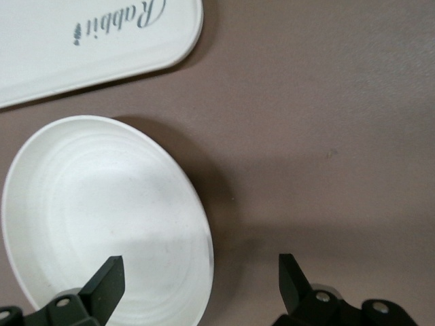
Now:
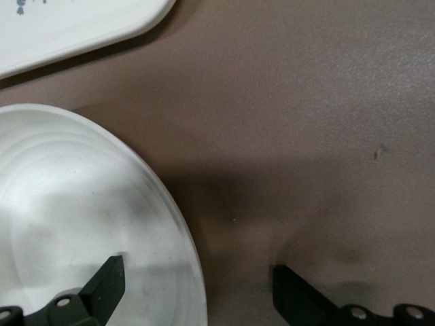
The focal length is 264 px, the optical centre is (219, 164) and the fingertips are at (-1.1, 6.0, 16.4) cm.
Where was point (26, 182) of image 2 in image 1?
[78, 170]
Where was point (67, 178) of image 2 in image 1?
[110, 168]
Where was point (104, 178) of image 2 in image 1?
[139, 168]
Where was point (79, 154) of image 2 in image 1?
[120, 150]
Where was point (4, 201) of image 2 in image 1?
[60, 183]
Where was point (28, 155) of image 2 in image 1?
[80, 150]
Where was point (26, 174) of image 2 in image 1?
[78, 163]
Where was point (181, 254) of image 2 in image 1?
[195, 222]
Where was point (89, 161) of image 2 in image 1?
[127, 155]
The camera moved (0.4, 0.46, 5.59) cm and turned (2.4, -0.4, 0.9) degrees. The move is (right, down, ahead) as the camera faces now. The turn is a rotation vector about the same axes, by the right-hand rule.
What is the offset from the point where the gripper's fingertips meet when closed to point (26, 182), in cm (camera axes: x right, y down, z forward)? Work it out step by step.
Same point in image 1: (78, 170)
Lens distortion: small
With the camera's turn undone = (78, 170) rotated by (-2.4, 0.4, -0.9) degrees = (80, 183)
Parallax in x = 80 - 26 = 54 px
Pixels from centre = 80 - 219 = -139 px
Depth = (focal length · move right - pixels from centre · move ahead) / parallax = (264 · 0.4 - (-139) · 5.59) / 54 = (105.6 - (-777.01)) / 54 = 882.61 / 54 = 16.3 cm
Right of the camera = (x - centre x) · depth / focal length = (26 - 219) · 16.3 / 264 = -11.9 cm
Down from the camera = (y - centre y) · depth / focal length = (182 - 164) · 16.3 / 264 = 1.1 cm
Offset = (right, down, depth) - fingertips = (-11.9, 1.1, 16.3) - (-1.1, 6.0, 16.4) = (-10.8, -4.9, -0.1) cm
Would the fingertips close on that exact spot? no
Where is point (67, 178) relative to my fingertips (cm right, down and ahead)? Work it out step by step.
Same point in image 1: (110, 168)
Lens distortion: small
With the camera's turn undone = (110, 168) rotated by (-2.4, 0.4, -0.9) degrees = (112, 181)
Parallax in x = 112 - 67 = 45 px
Pixels from centre = 112 - 219 = -107 px
Depth = (focal length · move right - pixels from centre · move ahead) / parallax = (264 · 0.4 - (-107) · 5.59) / 45 = (105.6 - (-598.13)) / 45 = 703.73 / 45 = 15.6 cm
Right of the camera = (x - centre x) · depth / focal length = (67 - 219) · 15.6 / 264 = -9.0 cm
Down from the camera = (y - centre y) · depth / focal length = (178 - 164) · 15.6 / 264 = 0.8 cm
Offset = (right, down, depth) - fingertips = (-9.0, 0.8, 15.6) - (-1.1, 6.0, 16.4) = (-7.9, -5.2, -0.8) cm
Would the fingertips close on that exact spot? no
